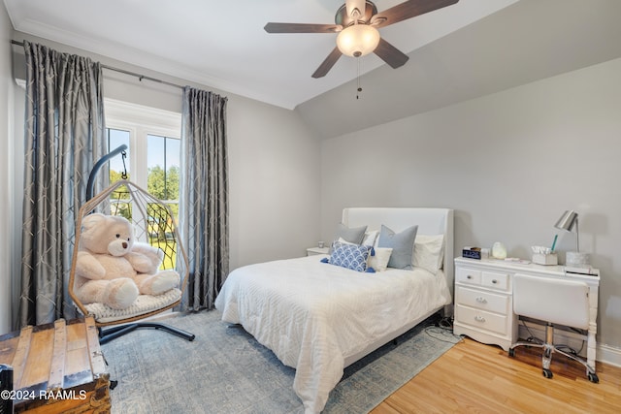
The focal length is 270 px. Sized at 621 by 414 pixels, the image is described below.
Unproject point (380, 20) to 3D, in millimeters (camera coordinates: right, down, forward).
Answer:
(461, -1221, 1779)

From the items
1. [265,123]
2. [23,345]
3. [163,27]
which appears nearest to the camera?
[23,345]

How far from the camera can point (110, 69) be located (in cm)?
279

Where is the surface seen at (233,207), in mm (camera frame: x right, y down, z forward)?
(-1063, 0, 3740)

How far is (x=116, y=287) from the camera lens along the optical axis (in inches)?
82.3

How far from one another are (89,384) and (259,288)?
1293mm

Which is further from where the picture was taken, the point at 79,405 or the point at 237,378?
the point at 237,378

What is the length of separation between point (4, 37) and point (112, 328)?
8.84 feet

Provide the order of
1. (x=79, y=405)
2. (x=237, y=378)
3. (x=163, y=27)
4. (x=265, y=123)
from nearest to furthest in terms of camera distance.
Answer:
(x=79, y=405), (x=237, y=378), (x=163, y=27), (x=265, y=123)

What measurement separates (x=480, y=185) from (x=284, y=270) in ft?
7.66

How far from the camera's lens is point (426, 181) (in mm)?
3475

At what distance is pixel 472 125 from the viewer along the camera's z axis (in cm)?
308

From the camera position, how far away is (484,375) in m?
2.10

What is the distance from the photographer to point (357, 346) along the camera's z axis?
1.98 metres

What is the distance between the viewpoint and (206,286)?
3.35 metres

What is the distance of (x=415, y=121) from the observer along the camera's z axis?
3.58m

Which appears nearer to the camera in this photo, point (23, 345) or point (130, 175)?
point (23, 345)

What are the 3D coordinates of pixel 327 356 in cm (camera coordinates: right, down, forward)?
(11, 93, 170)

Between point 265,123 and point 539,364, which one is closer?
point 539,364

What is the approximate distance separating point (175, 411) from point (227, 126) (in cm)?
310

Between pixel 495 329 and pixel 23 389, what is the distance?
321cm

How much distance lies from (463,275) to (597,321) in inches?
41.1

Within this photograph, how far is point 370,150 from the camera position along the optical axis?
414cm
